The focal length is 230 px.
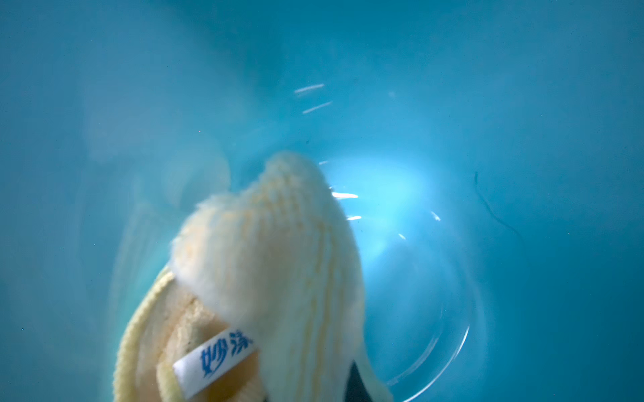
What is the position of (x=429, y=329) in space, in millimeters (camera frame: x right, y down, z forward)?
(63, 69, 126)

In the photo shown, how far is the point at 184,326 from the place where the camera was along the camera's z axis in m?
0.089

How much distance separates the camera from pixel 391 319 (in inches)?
5.08

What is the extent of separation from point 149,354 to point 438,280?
13.5cm

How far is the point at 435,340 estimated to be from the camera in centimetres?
12.5

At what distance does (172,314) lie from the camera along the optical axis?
0.292 feet

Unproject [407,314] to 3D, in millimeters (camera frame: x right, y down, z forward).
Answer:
(52, 62, 129)

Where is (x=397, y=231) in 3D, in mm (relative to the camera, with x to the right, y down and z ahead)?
(47, 18, 130)

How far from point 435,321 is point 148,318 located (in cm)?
13.8

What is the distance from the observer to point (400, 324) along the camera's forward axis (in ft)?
0.421

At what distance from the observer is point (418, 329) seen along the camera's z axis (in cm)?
12.7

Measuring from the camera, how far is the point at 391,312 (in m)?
0.129

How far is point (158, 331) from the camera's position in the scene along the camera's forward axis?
0.087m

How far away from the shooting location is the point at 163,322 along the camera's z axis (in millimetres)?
88
